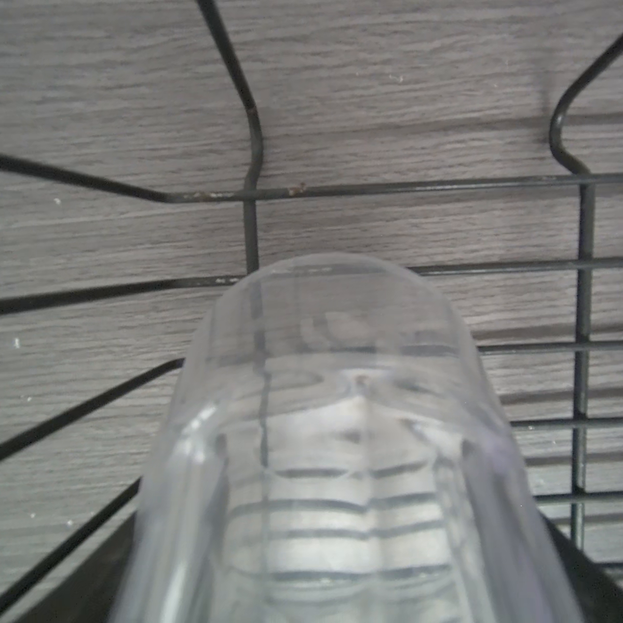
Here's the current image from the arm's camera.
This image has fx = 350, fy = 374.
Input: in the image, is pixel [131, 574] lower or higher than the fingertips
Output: lower
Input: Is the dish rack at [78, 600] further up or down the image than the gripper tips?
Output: down
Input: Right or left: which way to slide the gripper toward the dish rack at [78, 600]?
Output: left
